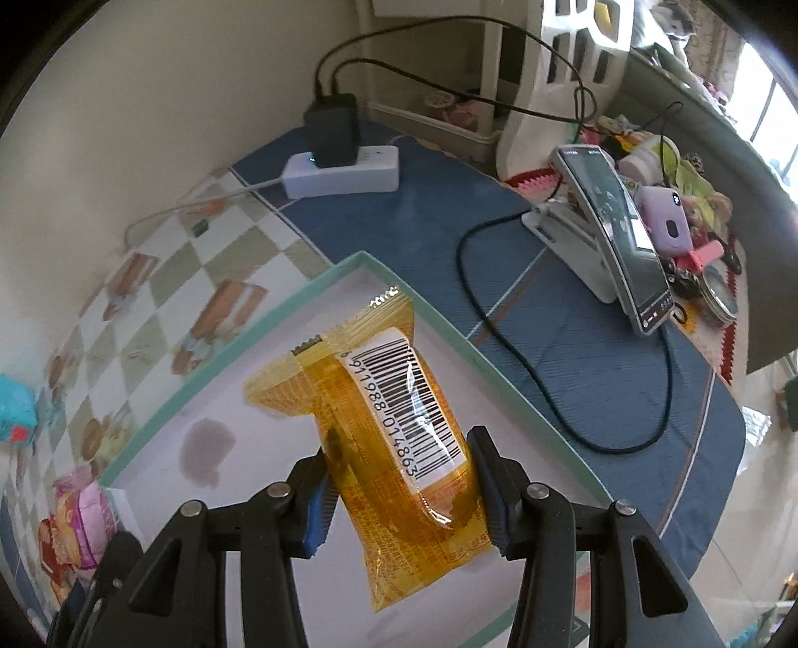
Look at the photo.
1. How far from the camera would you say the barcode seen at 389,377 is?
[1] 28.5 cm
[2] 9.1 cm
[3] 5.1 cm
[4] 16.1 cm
[2] 9.1 cm
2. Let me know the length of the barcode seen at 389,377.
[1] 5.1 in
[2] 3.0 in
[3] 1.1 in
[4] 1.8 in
[4] 1.8 in
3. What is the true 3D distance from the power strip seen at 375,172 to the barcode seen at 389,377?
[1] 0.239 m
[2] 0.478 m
[1] 0.239 m
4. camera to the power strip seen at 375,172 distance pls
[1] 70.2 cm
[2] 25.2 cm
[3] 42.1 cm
[2] 25.2 cm
